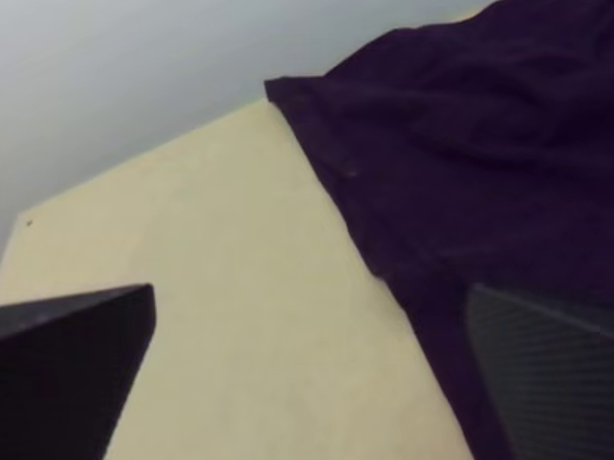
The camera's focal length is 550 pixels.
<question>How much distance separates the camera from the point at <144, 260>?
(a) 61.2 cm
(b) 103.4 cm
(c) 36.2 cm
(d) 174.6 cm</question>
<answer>c</answer>
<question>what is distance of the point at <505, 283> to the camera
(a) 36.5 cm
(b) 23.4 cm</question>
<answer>b</answer>
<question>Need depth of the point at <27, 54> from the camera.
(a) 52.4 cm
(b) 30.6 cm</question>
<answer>a</answer>
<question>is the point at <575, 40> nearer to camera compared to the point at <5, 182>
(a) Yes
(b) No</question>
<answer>a</answer>
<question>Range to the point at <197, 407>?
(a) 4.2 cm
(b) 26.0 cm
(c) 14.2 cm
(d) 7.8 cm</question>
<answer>b</answer>
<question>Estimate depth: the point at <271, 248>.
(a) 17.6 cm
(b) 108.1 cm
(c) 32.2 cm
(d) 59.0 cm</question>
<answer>c</answer>
